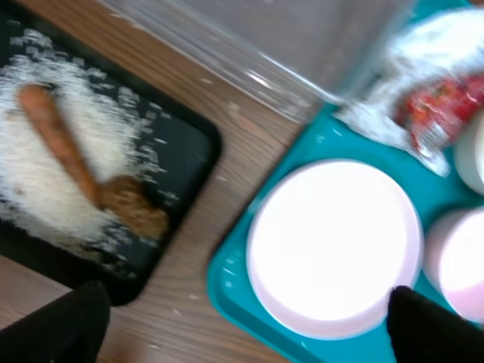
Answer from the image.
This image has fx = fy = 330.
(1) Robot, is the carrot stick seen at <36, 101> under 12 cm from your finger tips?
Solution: nope
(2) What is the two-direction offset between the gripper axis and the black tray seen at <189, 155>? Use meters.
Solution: 0.059 m to the left / 0.046 m down
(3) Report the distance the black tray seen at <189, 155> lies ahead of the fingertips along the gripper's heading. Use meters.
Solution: around 0.231 m
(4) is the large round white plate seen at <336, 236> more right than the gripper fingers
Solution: yep
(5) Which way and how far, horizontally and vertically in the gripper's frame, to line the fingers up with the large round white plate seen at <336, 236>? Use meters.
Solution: 0.094 m to the right / 0.134 m down
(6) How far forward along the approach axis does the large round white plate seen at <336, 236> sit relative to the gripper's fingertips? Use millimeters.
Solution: around 220 mm
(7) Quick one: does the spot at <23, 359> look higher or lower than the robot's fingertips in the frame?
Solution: lower
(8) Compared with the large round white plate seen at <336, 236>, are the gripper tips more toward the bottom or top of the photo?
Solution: bottom
